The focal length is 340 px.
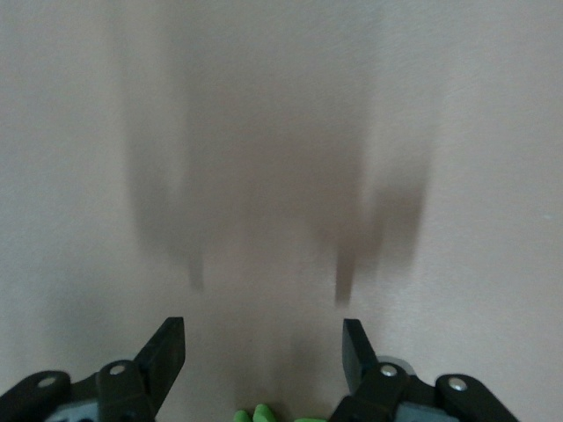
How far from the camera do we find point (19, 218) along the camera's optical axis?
192 millimetres

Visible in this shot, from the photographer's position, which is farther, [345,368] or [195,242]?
[195,242]

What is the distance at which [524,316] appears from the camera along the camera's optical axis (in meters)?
0.16

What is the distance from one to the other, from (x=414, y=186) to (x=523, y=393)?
120 millimetres

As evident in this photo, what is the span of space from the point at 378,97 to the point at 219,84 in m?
0.07

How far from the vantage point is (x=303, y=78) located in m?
0.15

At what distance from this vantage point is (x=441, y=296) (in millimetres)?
165

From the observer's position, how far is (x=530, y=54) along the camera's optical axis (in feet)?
0.45

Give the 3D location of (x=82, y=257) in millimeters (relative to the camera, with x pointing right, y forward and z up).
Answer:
(-114, 192, -24)

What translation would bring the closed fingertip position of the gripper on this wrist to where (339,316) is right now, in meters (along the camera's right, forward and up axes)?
(0.039, 0.012, 0.010)

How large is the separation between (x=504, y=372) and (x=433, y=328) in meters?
0.04

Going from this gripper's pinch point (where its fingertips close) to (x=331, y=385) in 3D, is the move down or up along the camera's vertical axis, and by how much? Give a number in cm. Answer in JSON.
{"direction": "down", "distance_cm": 3.2}

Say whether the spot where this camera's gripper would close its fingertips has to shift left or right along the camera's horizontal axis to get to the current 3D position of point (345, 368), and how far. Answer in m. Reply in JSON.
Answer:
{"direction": "right", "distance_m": 0.037}

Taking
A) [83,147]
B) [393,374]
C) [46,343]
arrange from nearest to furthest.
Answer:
[393,374]
[83,147]
[46,343]

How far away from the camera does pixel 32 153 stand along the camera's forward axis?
0.594 feet

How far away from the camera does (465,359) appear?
171mm

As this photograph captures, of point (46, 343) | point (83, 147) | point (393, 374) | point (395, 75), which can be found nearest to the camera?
point (393, 374)

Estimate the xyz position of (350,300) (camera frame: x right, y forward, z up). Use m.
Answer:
(0.034, 0.173, -0.043)

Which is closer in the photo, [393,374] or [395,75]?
[393,374]

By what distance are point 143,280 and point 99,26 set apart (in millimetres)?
129

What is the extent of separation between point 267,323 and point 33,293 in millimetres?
144

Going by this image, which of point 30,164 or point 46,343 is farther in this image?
point 46,343

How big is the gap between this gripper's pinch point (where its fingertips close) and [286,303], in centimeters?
2.4

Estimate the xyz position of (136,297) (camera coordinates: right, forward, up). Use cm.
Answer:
(-8.4, 19.3, -4.7)

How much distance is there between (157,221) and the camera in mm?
179

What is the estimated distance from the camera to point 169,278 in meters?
0.19

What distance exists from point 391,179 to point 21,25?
19.3cm
